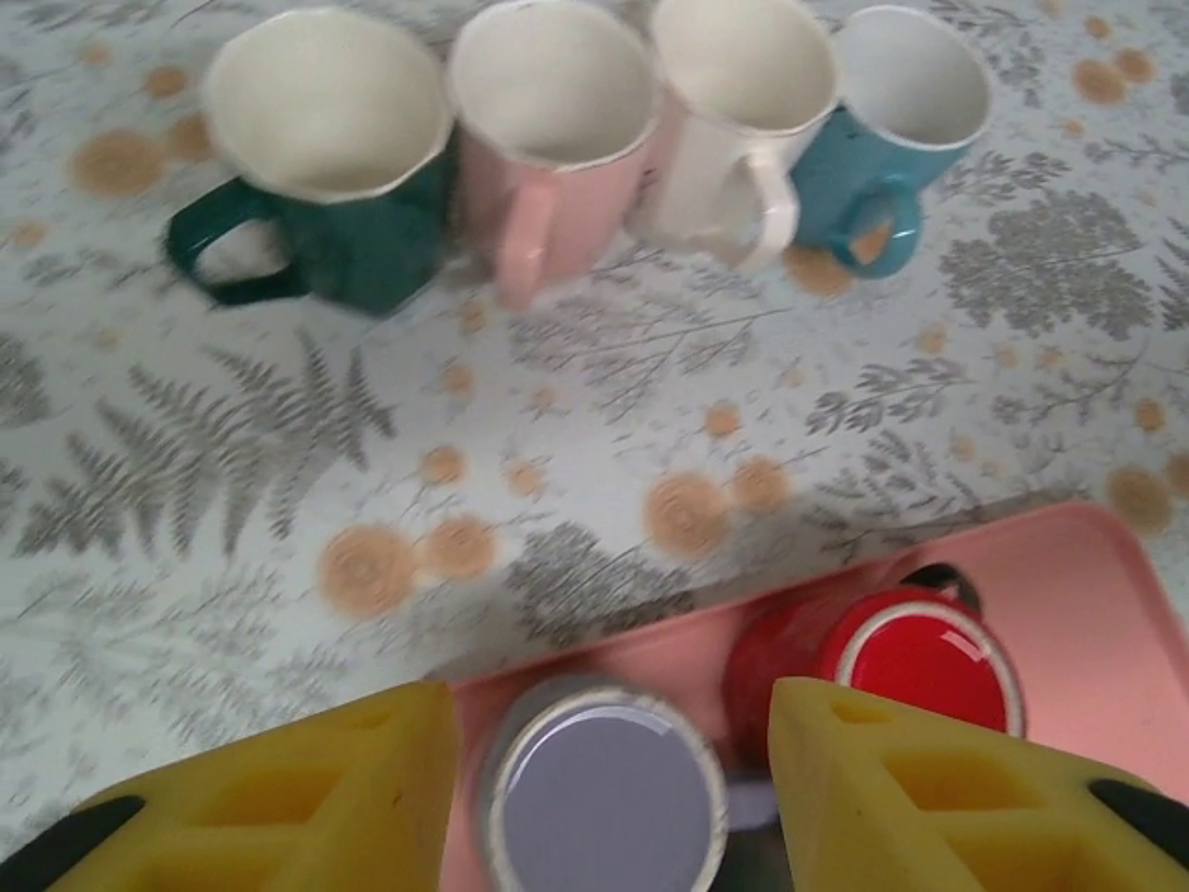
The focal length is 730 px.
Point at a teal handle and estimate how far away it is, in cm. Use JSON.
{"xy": [888, 199], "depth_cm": 32.4}
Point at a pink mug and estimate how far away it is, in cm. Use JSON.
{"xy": [554, 88], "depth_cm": 30.4}
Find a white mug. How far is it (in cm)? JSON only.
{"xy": [749, 69], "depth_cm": 32.2}
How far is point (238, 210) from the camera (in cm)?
24.7
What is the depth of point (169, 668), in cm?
28.8
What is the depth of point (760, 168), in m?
0.291
